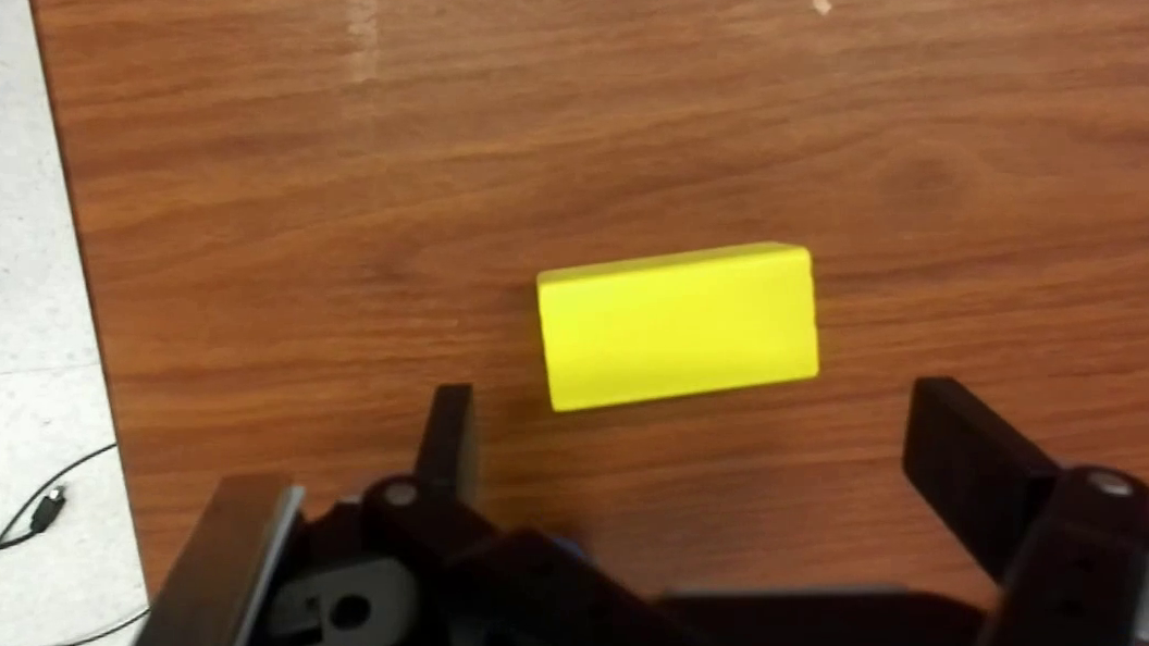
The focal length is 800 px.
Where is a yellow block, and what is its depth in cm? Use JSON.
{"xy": [688, 322], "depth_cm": 17.7}
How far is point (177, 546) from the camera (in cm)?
22.5
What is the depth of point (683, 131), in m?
0.208
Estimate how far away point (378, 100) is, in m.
0.206
